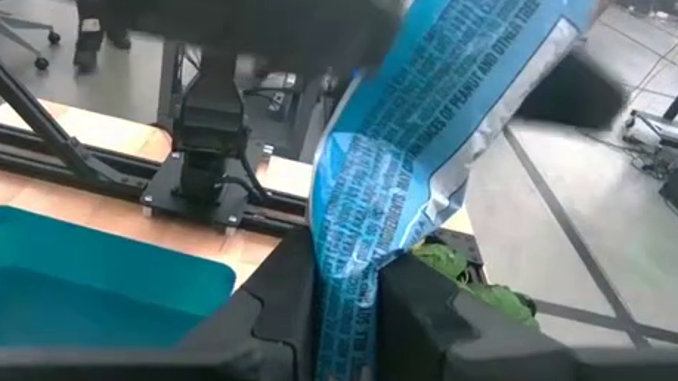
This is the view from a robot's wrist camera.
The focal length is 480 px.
Of the surface at <232, 324> and the wrapper at <482, 18>, which sits deeper in the scene?
The wrapper at <482, 18>.
Estimate how far the wrapper at <482, 18> lies from the surface at <594, 6> in the physical scene. Roughly is fine.
2 cm.
Is the gap between the camera and the surface at <618, 293> smaller than 100 cm?
No.
What's the depth to the surface at <452, 203>? Roughly is fine.
9 cm.
Compared with the surface at <245, 8>, is the surface at <638, 281> closer to the camera?
No.
What's the as-the-crow-flies distance from the surface at <396, 207> to the surface at <245, 8>? Roughly is fine.
5 cm.
Please report the distance between the lens and the surface at <396, 207>. Roughly is fine.
9 cm.
